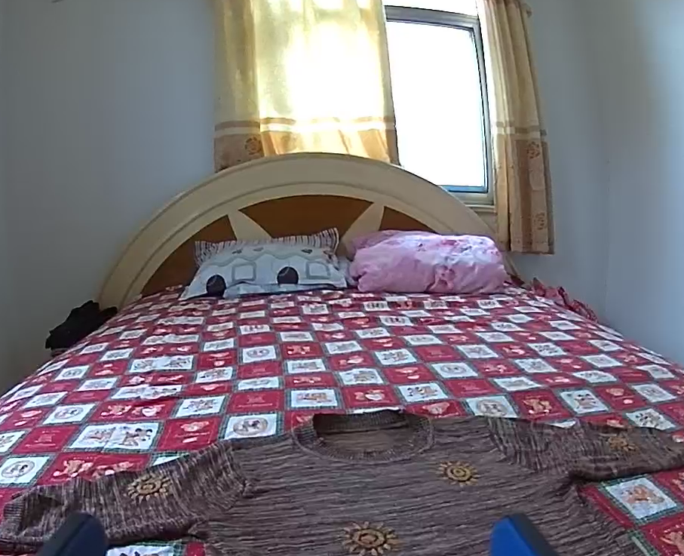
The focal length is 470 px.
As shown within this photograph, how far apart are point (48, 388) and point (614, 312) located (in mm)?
2593

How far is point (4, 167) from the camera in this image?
1.845m

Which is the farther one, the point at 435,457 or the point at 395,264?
the point at 395,264

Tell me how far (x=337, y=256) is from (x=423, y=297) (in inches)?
20.25

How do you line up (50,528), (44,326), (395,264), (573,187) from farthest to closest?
(573,187), (44,326), (395,264), (50,528)

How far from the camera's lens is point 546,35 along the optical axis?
2090 mm

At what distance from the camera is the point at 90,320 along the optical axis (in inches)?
69.01

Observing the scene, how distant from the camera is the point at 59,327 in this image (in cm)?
167.7

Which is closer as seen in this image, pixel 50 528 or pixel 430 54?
pixel 50 528

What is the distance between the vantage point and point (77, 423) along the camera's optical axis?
65.4cm

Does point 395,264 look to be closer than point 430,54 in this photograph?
Yes

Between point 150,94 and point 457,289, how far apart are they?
1.601m

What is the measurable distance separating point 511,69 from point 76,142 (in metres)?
2.071

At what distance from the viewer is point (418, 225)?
6.708ft

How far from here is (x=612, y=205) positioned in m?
2.232

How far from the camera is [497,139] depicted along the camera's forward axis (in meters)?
2.020

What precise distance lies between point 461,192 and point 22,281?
220.9 centimetres

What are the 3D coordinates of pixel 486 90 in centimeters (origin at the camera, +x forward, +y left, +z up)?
(208.4, -71.2, 95.6)

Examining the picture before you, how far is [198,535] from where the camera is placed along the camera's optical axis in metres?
0.395

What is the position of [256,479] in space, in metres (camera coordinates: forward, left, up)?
(0.501, 0.101, -0.236)

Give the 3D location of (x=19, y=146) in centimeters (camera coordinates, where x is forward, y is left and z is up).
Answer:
(185.0, 155.4, 76.2)

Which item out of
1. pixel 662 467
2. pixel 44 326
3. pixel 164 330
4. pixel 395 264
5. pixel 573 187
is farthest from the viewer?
pixel 573 187

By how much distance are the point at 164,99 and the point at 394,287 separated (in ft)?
4.450
